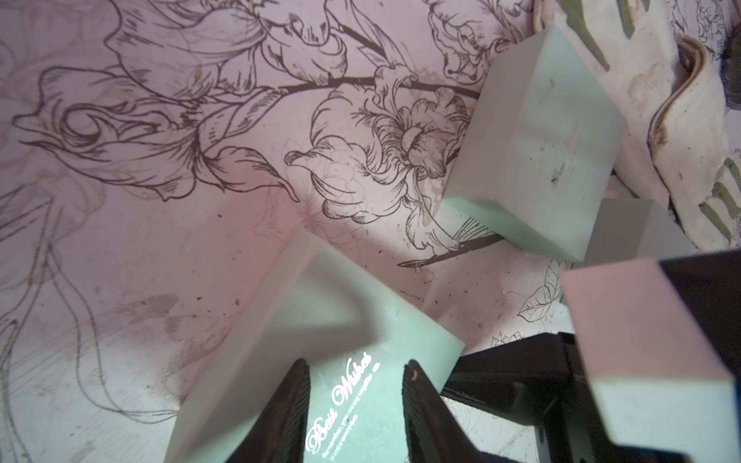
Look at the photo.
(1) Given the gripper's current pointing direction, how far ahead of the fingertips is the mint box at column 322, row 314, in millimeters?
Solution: 11 mm more.
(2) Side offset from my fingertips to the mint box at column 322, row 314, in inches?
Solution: It's 0.5 in left.
